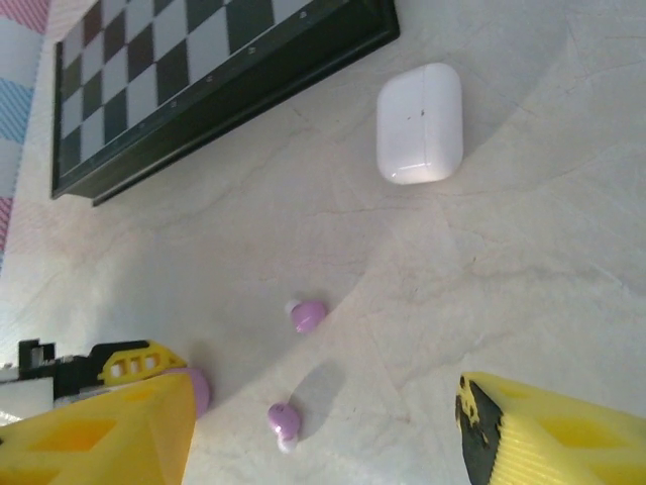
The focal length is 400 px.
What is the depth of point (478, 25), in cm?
20.3
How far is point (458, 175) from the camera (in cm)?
20.1
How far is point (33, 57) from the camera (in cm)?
61.5
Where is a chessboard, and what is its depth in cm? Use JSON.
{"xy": [203, 71], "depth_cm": 26.8}
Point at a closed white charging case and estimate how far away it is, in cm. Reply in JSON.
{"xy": [421, 123], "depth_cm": 19.2}
